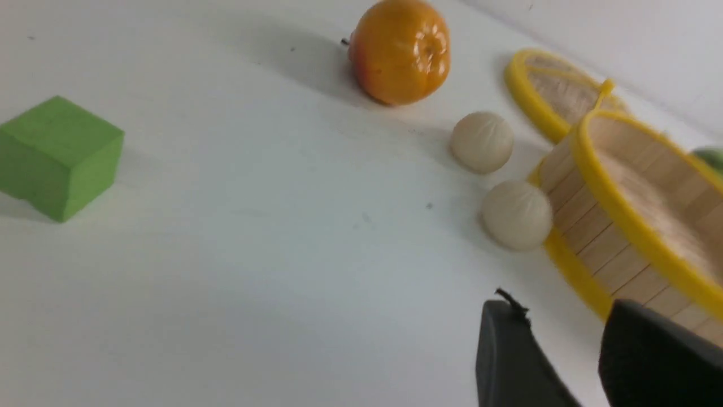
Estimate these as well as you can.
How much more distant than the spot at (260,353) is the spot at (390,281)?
about 65 mm

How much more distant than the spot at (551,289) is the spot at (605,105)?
about 227 mm

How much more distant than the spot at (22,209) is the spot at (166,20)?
about 146 mm

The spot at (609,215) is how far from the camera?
about 360 mm

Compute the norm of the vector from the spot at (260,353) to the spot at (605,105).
about 524 mm

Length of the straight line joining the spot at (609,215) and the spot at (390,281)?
about 175 mm

